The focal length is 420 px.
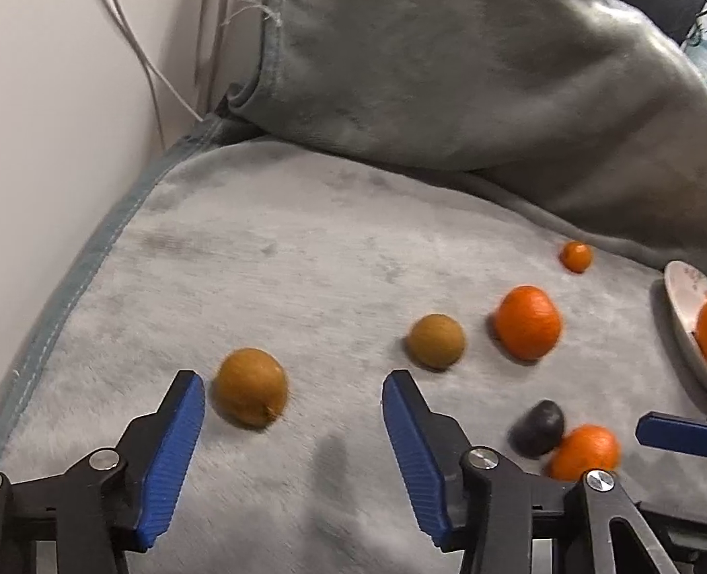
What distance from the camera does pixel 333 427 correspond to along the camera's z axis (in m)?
0.159

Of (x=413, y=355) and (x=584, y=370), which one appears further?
(x=584, y=370)

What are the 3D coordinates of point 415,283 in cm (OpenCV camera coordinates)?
(3.5, -0.2, 23.2)

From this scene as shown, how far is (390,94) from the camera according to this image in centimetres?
27.5

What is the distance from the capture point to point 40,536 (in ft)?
0.176

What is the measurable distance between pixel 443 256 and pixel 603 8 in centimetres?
23.9

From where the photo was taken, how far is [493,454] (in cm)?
8.2

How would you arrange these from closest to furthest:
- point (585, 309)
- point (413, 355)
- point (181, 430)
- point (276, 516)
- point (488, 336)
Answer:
point (181, 430) < point (276, 516) < point (413, 355) < point (488, 336) < point (585, 309)

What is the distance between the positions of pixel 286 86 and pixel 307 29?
0.137 ft

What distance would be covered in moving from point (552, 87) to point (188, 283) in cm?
27.9

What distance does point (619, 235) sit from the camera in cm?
35.9

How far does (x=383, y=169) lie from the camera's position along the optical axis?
0.309 meters

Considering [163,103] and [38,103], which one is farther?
[163,103]

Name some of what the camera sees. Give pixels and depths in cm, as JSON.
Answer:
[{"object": "brown round fruit", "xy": [250, 388], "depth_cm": 14.0}, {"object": "heaped grey blanket", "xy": [471, 48], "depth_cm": 24.7}]

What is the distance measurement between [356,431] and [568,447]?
3.96 inches

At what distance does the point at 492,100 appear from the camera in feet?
0.873

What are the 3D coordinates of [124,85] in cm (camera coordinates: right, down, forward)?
(-11.8, -10.7, 17.4)

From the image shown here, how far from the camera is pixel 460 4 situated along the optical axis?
22.8 cm
